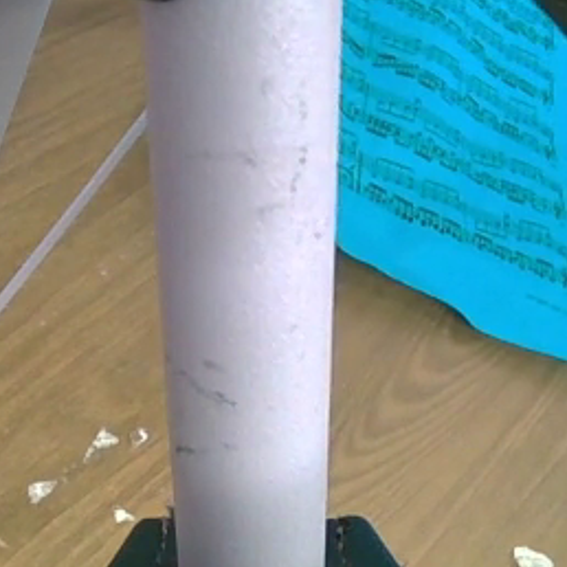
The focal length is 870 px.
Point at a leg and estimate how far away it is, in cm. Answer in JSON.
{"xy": [242, 51], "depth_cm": 5.5}
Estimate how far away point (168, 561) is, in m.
0.074
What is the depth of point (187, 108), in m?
0.057
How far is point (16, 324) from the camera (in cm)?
27.3
